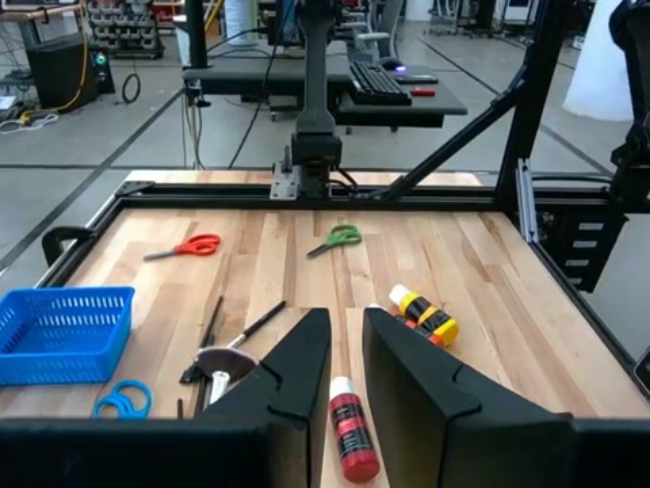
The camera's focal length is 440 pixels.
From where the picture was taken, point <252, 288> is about 0.62 m away.
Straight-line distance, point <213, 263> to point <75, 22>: 5.28 m.
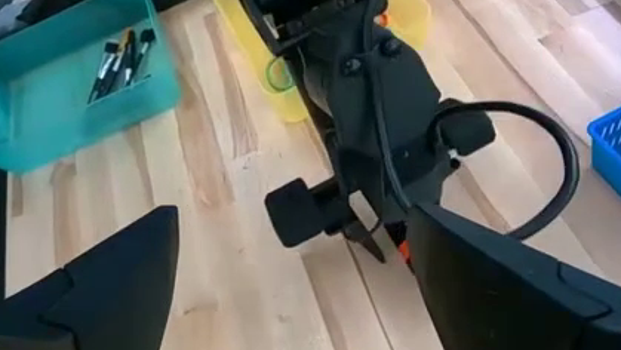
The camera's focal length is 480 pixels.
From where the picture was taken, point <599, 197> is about 0.44 m away.
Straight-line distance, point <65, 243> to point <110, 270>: 0.51 m.
